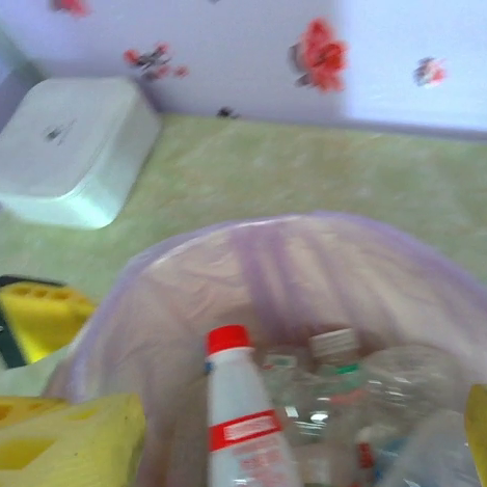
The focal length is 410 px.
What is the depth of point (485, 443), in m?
0.085
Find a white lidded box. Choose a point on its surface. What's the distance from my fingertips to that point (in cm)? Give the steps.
Where the fingertips would meet: pixel (304, 408), depth ≈ 9.3 cm
White lidded box: pixel (66, 145), depth ≈ 63.7 cm
Forward = object depth - fingertip depth = 63.7 - 9.3 = 54.4 cm
Right of the fingertips ≈ -36.7 cm
Down from the fingertips ≈ -20.2 cm
Total distance = √(forward² + right² + down²) = √(54.4² + (-36.7)² + (-20.2)²) = 68.7 cm
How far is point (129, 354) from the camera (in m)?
0.252
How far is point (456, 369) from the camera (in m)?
0.280
